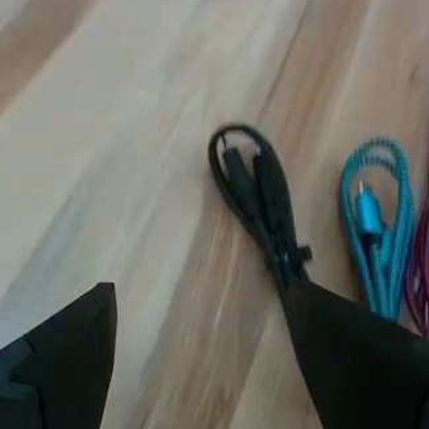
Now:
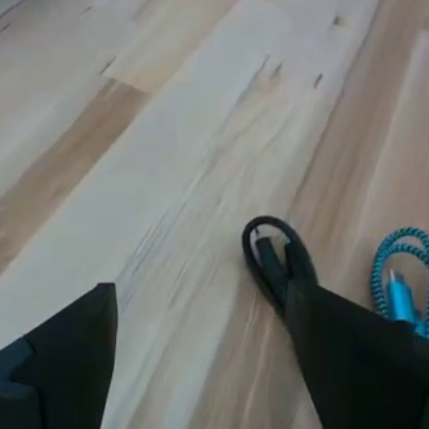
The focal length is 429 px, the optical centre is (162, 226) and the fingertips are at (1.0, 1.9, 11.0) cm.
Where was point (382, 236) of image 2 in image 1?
[352, 147]
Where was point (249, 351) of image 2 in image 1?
[217, 265]
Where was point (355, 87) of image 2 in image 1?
out of view
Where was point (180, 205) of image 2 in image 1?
[139, 111]
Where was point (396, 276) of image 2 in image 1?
[365, 188]
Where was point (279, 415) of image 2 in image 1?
[246, 328]
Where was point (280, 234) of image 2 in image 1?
[249, 144]
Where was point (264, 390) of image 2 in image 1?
[232, 304]
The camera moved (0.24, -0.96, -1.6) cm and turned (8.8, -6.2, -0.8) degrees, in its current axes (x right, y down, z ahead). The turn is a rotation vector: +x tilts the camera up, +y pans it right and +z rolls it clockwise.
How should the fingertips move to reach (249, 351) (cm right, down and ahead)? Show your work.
Same point in image 1: (217, 265)
Lens distortion: small
Without the rotation = (217, 265) rotated by (-8.8, 6.2, 0.8) degrees = (266, 336)
Disparity in x = 266 - 249 = 17 px
Pixels from centre = 266 - 162 = 104 px
Depth = (focal length * move right - pixels from centre * move ahead) / disparity = (429 * 0.24 - 104 * (-1.6)) / 17 = (102.96 - (-166.4)) / 17 = 269.36 / 17 = 15.8 cm
Right of the camera = (x - centre x) * depth / focal length = (249 - 162) * 15.8 / 429 = 3.2 cm
Down from the camera = (y - centre y) * depth / focal length = (351 - 226) * 15.8 / 429 = 4.6 cm
Offset = (right, down, depth) - fingertips = (3.2, 4.6, 15.8) - (1.0, 1.9, 11.0) = (2.2, 2.7, 4.8) cm
Between the fingers? no
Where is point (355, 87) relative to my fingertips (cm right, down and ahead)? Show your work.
Same point in image 1: out of view, so can't triangulate
Estimated depth: about 26.9 cm
Right of the camera = (x - centre x) * depth / focal length = (355 - 162) * 26.9 / 429 = 12.1 cm
Down from the camera = (y - centre y) * depth / focal length = (87 - 226) * 26.9 / 429 = -8.7 cm
Offset = (right, down, depth) - fingertips = (12.1, -8.7, 26.9) - (1.0, 1.9, 11.0) = (11.1, -10.6, 15.9) cm
Between the fingers? no
